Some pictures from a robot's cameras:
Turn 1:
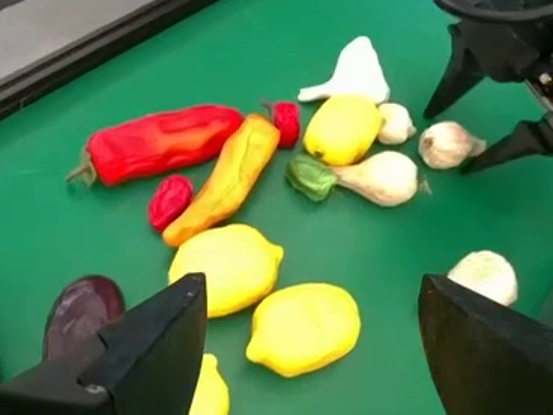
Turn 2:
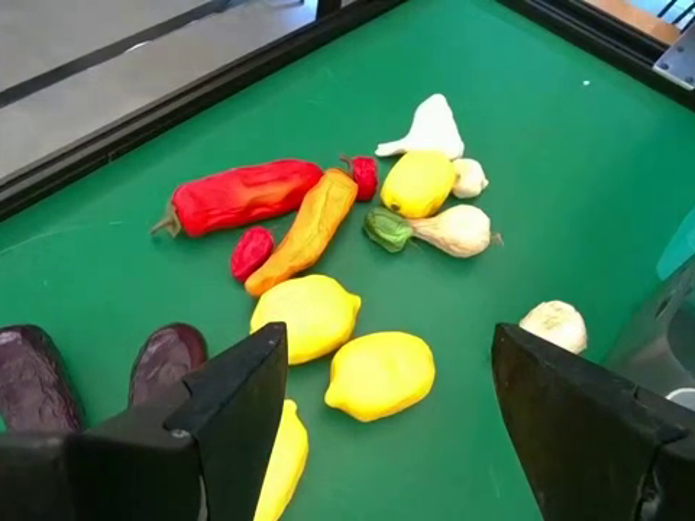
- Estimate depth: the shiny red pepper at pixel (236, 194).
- about 32.9 centimeters
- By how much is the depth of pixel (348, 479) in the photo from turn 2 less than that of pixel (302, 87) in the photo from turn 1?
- 15.5 centimeters
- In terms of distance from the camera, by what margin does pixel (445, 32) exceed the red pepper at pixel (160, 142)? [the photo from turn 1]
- about 17.3 centimeters
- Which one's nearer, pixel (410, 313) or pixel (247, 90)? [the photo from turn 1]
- pixel (410, 313)
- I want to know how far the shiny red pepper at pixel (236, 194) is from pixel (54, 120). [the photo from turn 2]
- about 143.3 centimeters
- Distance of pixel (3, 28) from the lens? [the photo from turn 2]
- about 161.2 centimeters
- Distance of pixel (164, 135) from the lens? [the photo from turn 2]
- about 38.6 centimeters
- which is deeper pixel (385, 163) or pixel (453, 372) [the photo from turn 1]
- pixel (385, 163)
